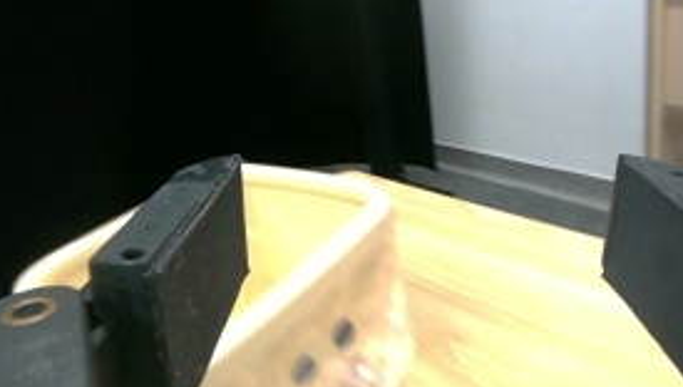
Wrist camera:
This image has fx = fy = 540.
Taking depth into account, the surface at (348, 293) and the surface at (132, 172) are 1.21 m apart.
The depth of the surface at (53, 157) is 1.23 m.
Measured from the camera, the closer of the surface at (348, 293) and the surface at (490, 279) is the surface at (348, 293).
The surface at (222, 50) and the surface at (373, 197) differ in depth, and the closer of them is the surface at (373, 197).
The segment joining the surface at (222, 50) and the surface at (53, 157) has a length of 0.48 m.
In this image, the depth of the surface at (132, 172) is roughly 1.36 m.
From the lens, the surface at (132, 164) is about 1.36 m away.
